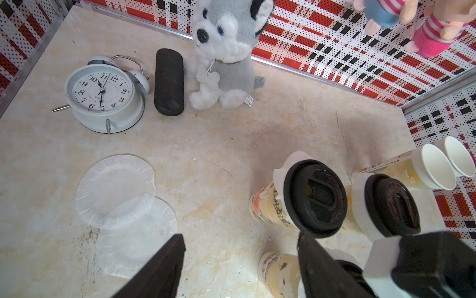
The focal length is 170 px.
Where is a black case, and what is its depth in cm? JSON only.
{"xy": [169, 82], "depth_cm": 36.0}
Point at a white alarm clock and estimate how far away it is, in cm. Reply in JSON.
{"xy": [103, 98], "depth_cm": 30.0}
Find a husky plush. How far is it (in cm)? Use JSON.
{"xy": [226, 51], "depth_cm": 28.1}
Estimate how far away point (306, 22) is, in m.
0.473
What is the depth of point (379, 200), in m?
0.229
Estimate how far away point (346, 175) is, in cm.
47.3
